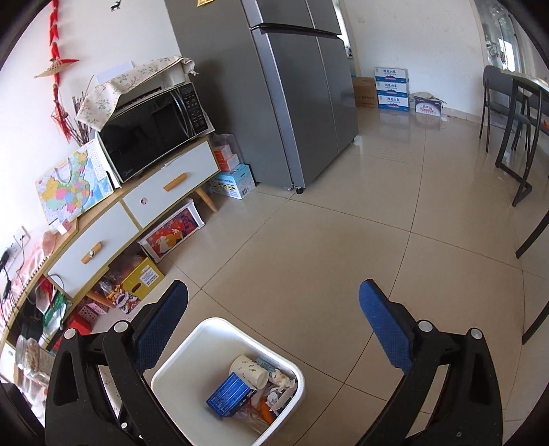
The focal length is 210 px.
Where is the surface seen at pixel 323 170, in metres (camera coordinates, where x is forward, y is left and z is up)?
(1.172, -0.281, 0.306)

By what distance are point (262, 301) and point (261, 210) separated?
496mm

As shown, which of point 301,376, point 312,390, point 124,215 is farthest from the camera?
point 124,215

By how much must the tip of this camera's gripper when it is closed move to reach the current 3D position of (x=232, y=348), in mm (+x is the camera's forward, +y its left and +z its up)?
(278, 96, -242)

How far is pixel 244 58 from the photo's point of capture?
67.6 centimetres

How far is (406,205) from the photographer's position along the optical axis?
0.796 m

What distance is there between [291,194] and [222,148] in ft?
1.426

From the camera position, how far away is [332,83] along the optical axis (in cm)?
97.2

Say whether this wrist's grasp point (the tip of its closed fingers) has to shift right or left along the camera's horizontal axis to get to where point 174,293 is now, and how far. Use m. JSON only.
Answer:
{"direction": "left", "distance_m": 0.050}

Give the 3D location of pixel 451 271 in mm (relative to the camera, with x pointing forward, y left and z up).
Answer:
(508, -590, -160)

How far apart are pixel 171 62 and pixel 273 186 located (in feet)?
2.724

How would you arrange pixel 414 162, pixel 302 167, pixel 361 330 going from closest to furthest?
pixel 361 330 → pixel 302 167 → pixel 414 162

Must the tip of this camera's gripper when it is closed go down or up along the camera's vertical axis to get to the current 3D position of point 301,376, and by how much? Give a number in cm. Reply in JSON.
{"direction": "down", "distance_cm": 18.0}

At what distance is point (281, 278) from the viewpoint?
708mm

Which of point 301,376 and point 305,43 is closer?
point 301,376

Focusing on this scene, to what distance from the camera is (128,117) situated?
1.858 ft

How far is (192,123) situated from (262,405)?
1.005 meters

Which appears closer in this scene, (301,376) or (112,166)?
(301,376)

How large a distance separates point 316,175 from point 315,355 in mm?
837

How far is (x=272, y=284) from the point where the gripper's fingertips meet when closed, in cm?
59.1

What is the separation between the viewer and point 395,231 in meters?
0.714

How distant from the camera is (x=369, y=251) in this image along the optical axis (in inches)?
27.01

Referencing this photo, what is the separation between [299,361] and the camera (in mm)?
479

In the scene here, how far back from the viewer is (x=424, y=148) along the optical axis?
45.08 inches

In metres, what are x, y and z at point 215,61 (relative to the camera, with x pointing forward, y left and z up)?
(0.752, 0.278, 0.768)

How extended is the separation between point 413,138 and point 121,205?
188.5cm
